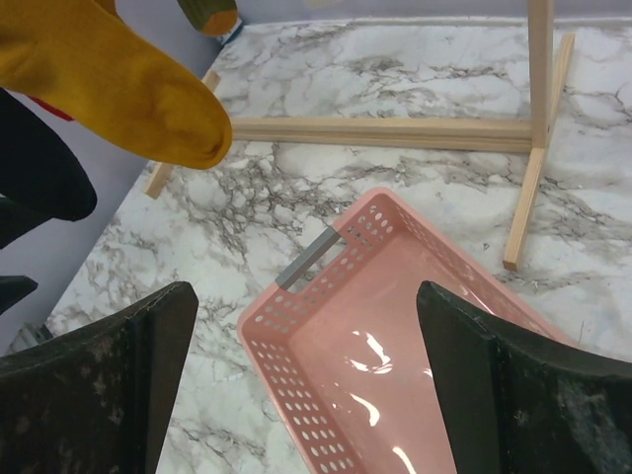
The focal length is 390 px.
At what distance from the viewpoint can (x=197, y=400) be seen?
482 millimetres

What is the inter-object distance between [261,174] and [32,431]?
544mm

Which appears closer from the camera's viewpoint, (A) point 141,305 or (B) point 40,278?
(A) point 141,305

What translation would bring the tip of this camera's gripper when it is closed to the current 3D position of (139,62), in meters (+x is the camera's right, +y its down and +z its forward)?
(-0.118, -0.141, 0.115)

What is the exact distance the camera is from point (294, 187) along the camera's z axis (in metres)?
0.548

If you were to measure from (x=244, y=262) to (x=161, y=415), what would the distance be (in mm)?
424

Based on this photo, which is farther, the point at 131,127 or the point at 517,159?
the point at 517,159

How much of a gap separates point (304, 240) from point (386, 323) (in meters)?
0.158

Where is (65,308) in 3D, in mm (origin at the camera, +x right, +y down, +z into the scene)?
(-462, 125, 698)

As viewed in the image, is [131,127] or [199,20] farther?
[199,20]

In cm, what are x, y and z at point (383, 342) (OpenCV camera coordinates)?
(6.7, 10.6, 40.0)

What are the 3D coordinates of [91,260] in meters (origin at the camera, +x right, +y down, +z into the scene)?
(-0.428, 0.038, 0.721)

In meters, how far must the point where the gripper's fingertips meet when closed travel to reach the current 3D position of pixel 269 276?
0.364

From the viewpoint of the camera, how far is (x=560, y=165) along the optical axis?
1.273 feet

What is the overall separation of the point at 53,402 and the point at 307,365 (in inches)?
14.83

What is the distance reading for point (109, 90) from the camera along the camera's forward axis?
0.854 ft

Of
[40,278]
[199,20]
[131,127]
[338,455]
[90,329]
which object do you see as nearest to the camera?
[90,329]

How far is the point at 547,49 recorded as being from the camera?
282 mm

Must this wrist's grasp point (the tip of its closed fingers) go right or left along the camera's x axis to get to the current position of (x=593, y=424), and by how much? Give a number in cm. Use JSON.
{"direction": "right", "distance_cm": 4.5}

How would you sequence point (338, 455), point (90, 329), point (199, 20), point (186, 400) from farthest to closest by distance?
point (199, 20), point (186, 400), point (338, 455), point (90, 329)

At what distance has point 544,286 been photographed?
0.352 meters

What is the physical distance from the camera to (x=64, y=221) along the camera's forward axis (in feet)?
2.371

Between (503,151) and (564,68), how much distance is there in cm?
10.5

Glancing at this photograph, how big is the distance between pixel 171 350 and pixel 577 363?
0.359ft

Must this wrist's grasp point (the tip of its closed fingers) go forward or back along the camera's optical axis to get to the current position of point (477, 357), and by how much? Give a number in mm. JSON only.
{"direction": "back", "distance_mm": 56}

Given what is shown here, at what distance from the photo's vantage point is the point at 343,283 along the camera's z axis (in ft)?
1.446

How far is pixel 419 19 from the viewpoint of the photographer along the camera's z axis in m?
0.563
